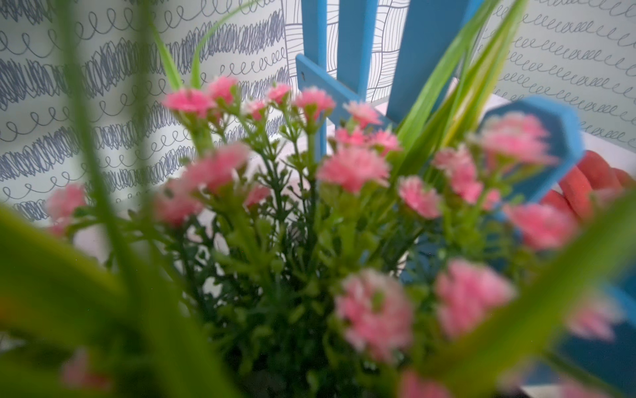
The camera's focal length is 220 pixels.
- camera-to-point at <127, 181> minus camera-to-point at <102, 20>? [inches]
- 3.3 inches
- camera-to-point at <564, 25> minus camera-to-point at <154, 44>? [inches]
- 5.0 inches
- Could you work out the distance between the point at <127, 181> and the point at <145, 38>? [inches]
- 6.1 inches
